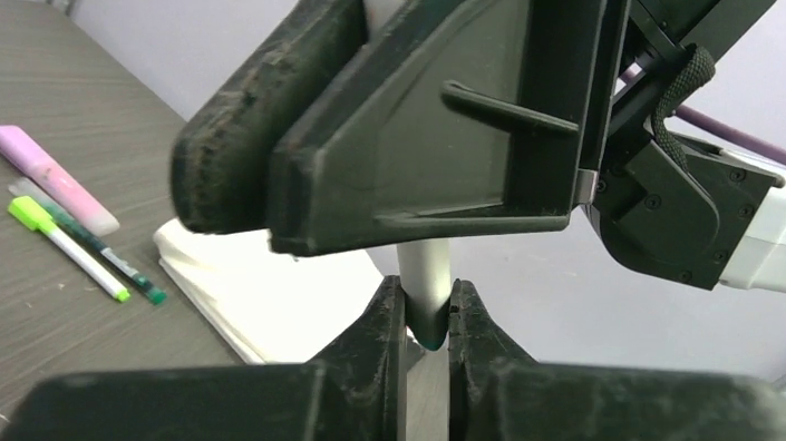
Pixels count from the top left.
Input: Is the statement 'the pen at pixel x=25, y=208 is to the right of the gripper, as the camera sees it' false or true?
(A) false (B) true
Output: (A) false
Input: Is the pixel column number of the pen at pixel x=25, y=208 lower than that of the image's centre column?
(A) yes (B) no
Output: (A) yes
